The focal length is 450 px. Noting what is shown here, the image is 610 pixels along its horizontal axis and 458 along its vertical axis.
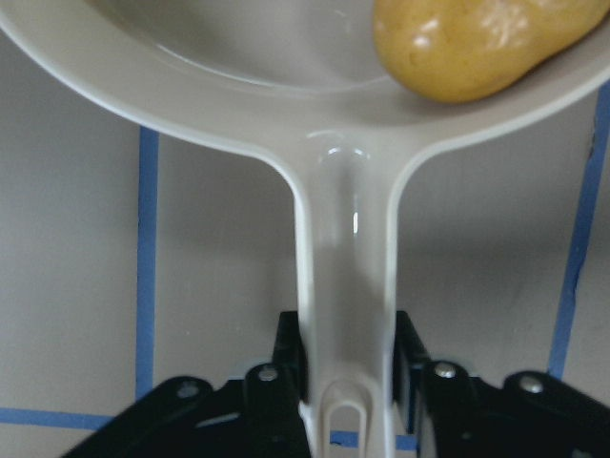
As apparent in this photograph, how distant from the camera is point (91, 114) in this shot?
0.237 m

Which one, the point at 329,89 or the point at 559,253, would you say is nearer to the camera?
the point at 329,89

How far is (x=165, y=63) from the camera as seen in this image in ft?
0.585

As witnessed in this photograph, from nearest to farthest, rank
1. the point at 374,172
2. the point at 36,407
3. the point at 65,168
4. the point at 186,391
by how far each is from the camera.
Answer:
the point at 186,391
the point at 374,172
the point at 65,168
the point at 36,407

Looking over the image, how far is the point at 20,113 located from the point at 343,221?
19.2 centimetres

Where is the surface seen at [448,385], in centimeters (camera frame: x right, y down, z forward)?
(3.2, 3.7, 10.5)

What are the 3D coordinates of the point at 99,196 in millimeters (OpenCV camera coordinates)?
(-117, -18, 243)

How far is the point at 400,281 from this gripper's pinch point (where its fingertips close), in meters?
0.101

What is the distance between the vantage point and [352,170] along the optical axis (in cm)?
15.8

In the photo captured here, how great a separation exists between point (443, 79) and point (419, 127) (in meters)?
0.019

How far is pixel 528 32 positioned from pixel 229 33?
11.7cm

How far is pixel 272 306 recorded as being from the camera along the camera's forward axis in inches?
10.00

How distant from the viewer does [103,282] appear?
0.823 feet

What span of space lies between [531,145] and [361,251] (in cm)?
14.3

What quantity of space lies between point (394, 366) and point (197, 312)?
14.1 cm

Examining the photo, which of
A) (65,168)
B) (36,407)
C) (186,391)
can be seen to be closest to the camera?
(186,391)

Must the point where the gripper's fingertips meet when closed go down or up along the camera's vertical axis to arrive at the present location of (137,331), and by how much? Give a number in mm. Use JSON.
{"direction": "down", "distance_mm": 21}

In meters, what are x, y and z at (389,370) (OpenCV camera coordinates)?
(0.025, 0.047, 0.148)

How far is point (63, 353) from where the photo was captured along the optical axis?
25.6 cm

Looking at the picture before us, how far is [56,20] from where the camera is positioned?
14.6cm

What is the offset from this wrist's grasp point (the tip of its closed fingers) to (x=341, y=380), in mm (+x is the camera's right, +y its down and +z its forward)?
(-2, 13, -7)

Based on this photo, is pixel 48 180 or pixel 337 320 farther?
pixel 48 180

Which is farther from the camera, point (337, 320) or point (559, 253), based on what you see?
point (559, 253)

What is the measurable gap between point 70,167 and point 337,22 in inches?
6.31

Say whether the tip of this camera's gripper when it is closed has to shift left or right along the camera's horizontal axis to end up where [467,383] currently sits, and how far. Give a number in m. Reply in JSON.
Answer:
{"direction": "right", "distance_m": 0.025}

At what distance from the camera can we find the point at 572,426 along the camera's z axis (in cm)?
9.1

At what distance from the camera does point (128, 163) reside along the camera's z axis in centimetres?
24.1
